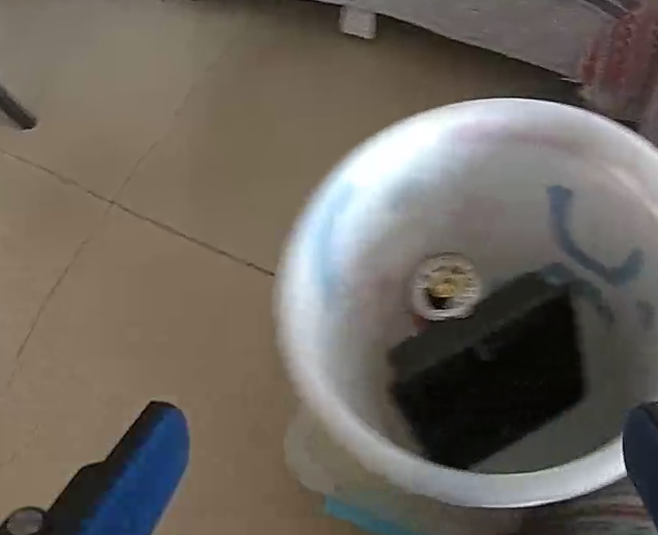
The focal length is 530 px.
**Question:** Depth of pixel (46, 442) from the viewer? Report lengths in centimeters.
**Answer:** 52.9 centimeters

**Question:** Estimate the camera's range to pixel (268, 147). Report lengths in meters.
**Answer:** 0.649 meters

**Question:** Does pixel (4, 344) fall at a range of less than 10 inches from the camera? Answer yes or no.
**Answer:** No

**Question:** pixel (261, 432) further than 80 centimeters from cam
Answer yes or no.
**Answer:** No

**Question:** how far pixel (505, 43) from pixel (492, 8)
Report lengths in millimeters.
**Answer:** 51 millimeters

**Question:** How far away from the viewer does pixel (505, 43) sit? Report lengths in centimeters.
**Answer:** 56.3 centimeters

